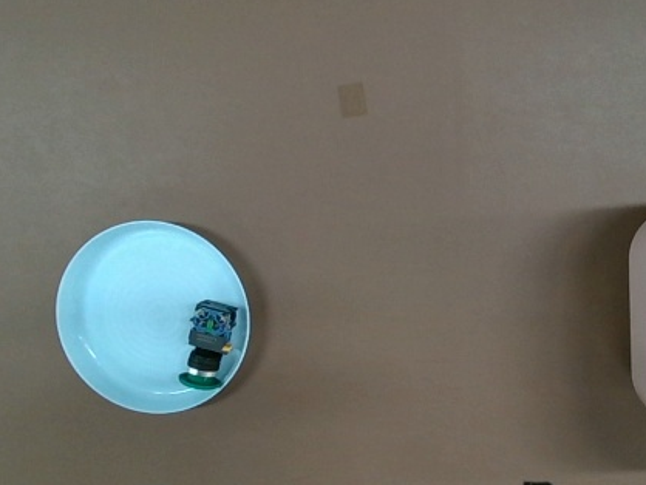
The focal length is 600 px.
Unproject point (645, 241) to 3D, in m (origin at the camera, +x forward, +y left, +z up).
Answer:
(0.452, -0.257, 0.001)

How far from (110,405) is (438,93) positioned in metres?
0.438

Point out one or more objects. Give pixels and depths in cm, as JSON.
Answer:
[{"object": "switch", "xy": [209, 343], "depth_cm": 55.9}, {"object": "plate", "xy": [121, 309], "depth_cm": 59.8}]

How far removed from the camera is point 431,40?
53.4 centimetres

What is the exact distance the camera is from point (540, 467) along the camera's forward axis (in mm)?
553

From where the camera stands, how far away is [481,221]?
0.541 m

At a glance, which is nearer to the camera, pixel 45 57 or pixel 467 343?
pixel 467 343

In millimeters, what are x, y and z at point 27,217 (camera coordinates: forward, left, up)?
(606, 282, 24)

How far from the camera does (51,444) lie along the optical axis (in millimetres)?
624

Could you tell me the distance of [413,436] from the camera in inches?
22.38

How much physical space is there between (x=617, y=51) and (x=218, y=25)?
35.8 cm

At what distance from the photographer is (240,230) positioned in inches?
22.66

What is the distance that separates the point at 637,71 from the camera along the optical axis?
510 millimetres

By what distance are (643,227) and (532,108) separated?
0.145 metres

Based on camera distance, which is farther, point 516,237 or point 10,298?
point 10,298

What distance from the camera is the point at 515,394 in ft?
1.805

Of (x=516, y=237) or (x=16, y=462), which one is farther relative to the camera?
(x=16, y=462)

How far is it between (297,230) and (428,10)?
0.758 ft
